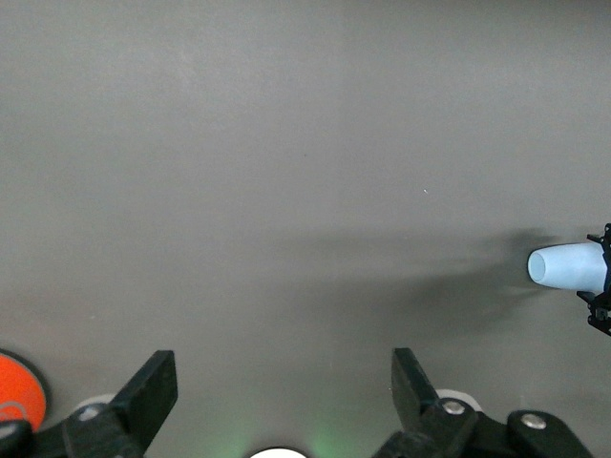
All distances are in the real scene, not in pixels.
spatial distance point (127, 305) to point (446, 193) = 52.0 centimeters
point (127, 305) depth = 56.8 centimeters
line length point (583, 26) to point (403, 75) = 26.7 centimeters
